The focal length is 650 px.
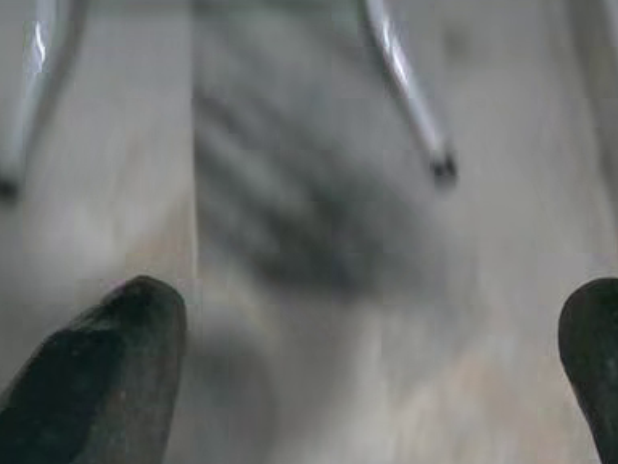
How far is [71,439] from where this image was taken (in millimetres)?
61

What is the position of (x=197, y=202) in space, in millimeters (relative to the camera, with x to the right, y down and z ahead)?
(-132, -34, 775)

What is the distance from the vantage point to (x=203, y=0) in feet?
2.911

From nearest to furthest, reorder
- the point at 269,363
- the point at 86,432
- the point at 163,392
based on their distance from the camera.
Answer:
the point at 86,432, the point at 163,392, the point at 269,363

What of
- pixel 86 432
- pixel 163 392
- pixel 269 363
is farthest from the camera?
pixel 269 363

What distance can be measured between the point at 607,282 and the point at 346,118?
0.745m

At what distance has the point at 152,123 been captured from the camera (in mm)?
817

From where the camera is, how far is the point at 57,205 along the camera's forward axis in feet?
2.552

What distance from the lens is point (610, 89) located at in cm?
79.2

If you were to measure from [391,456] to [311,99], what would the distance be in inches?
17.33

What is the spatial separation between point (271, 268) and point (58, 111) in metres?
0.334

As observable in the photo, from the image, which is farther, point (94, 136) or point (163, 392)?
point (94, 136)

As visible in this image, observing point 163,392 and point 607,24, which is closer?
point 163,392

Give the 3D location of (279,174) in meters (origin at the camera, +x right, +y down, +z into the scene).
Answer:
(-0.037, -0.067, 0.793)

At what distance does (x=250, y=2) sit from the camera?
887 millimetres

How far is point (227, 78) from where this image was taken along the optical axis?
0.845 metres

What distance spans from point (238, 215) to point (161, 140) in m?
0.137

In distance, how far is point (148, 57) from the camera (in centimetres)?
85.4

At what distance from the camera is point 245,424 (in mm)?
680

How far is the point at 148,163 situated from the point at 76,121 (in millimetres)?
110

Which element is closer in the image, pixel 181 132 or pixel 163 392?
pixel 163 392

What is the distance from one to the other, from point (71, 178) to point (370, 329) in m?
0.394

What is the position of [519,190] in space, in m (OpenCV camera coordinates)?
(0.254, -0.050, 0.797)
